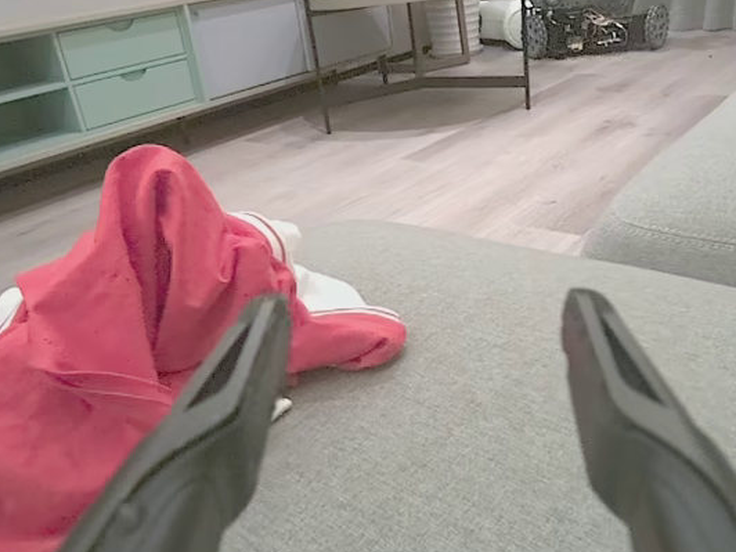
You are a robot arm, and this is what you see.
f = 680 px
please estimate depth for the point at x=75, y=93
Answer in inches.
Somewhere near 80.7 inches.
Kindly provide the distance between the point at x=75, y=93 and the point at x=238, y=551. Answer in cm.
I get 205.1 centimeters.
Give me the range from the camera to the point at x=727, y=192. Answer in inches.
I'd estimate 23.1 inches.
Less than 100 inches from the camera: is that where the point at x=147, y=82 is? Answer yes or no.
yes
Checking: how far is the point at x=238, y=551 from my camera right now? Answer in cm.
27.8 centimeters or so.
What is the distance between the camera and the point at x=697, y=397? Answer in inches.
Looks like 12.0 inches.
